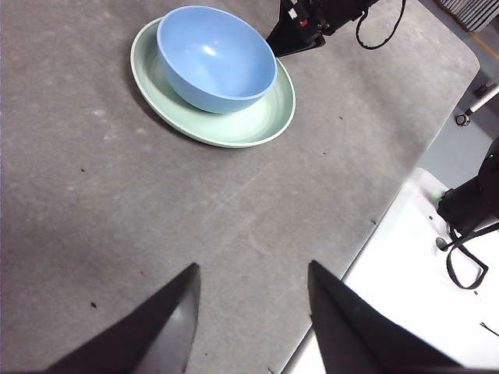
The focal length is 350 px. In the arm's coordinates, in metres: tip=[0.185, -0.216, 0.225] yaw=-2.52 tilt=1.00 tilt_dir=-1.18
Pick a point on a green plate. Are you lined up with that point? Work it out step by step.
Green plate: pixel (251, 128)
Spot straight below the gripper: (171, 362)
Offset right in the image ≈ 0.059 m
Offset up in the image ≈ 0.256 m
Image right, in the arm's axes = (cos(yaw), sin(yaw)) = (cos(-2.52), sin(-2.52)) = (-0.813, -0.582)
Image up, in the arm's axes = (-sin(yaw), cos(yaw)) = (0.582, -0.813)
Move = offset right × image right + offset up × image up = 0.059 × (-0.813, -0.582) + 0.256 × (0.582, -0.813) = (0.101, -0.242) m
Target = tip + move = (0.185, -0.216) + (0.101, -0.242) = (0.286, -0.458) m
Length of the move = √(0.101² + (-0.242)²) = 0.262 m
Lined up (within 0.02 m)? 0.262 ≥ 0.02, so no
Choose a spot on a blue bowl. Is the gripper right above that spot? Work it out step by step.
Blue bowl: pixel (215, 54)
Spot straight below the gripper: (171, 362)
Offset right in the image ≈ 0.004 m
Offset up in the image ≈ 0.347 m
Image right, in the arm's axes = (cos(yaw), sin(yaw)) = (cos(-2.52), sin(-2.52)) = (-0.813, -0.582)
Image up, in the arm's axes = (-sin(yaw), cos(yaw)) = (0.582, -0.813)
Move = offset right × image right + offset up × image up = 0.004 × (-0.813, -0.582) + 0.347 × (0.582, -0.813) = (0.199, -0.284) m
Target = tip + move = (0.185, -0.216) + (0.199, -0.284) = (0.384, -0.500) m
Length of the move = √(0.199² + (-0.284)²) = 0.347 m
Lined up (within 0.02 m)? 0.347 ≥ 0.02, so no
